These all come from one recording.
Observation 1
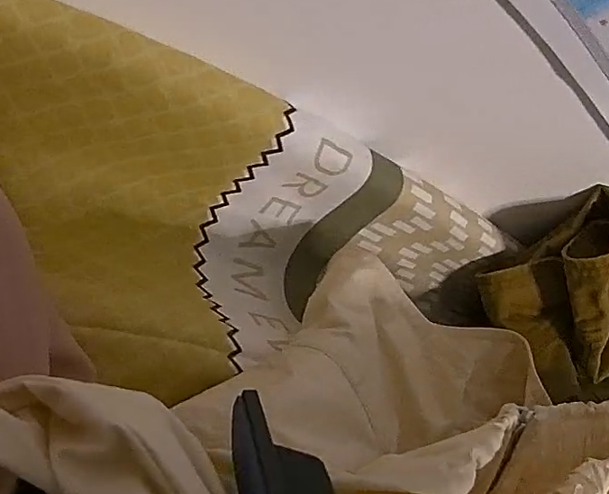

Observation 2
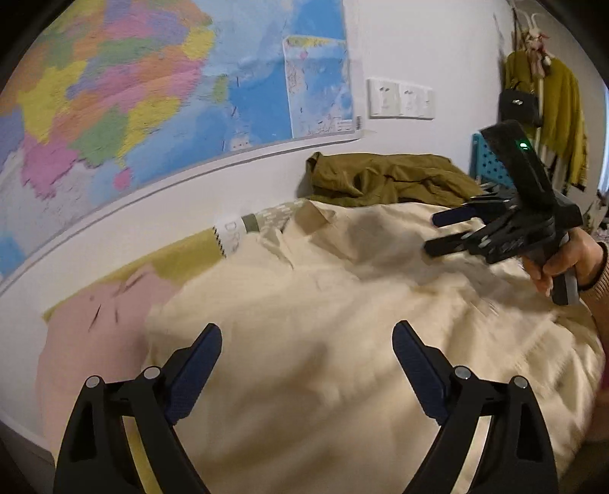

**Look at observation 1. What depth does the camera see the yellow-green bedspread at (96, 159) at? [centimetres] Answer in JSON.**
{"estimate_cm": 18.6}

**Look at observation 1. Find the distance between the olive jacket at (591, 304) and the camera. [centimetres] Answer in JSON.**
{"estimate_cm": 28.7}

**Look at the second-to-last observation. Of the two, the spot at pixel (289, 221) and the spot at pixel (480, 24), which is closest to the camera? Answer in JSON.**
{"estimate": "spot at pixel (480, 24)"}

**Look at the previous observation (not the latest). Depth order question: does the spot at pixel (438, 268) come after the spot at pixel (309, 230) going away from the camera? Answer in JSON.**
{"estimate": true}

